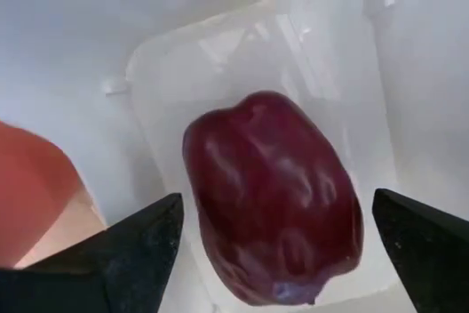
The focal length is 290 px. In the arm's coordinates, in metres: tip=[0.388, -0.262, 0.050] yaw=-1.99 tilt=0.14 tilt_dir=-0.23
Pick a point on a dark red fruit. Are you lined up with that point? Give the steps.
Dark red fruit: at (269, 196)
Going straight down, the gripper lands at: (273, 209)
Gap right in the picture: about -0.002 m
Gap up in the picture: about 0.008 m
Picture right, in the arm's axes = (cos(yaw), sin(yaw)) = (cos(-1.99), sin(-1.99)) = (-0.407, -0.913)
Picture up, in the arm's axes = (-sin(yaw), cos(yaw)) = (0.913, -0.407)
Move = gap right * picture right + gap up * picture up = -0.002 * (-0.407, -0.913) + 0.008 * (0.913, -0.407) = (0.008, -0.001) m
New position = tip + move = (0.388, -0.262) + (0.008, -0.001) = (0.396, -0.263) m
Length of the move = sqrt(0.008^2 + (-0.001)^2) = 0.008 m
Lined up (within 0.02 m)? 0.008 < 0.02, so yes
